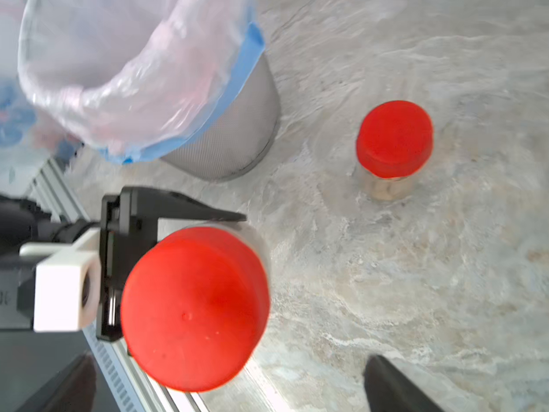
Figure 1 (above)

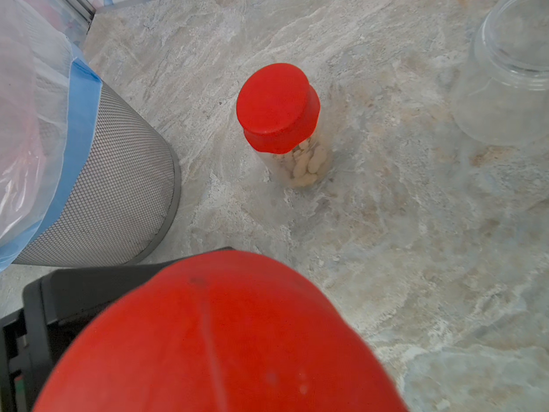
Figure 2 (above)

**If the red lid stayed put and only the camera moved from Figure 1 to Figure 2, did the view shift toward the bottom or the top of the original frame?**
the bottom

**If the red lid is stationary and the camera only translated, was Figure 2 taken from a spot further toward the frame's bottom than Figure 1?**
yes

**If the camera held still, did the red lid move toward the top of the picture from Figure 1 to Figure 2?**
yes

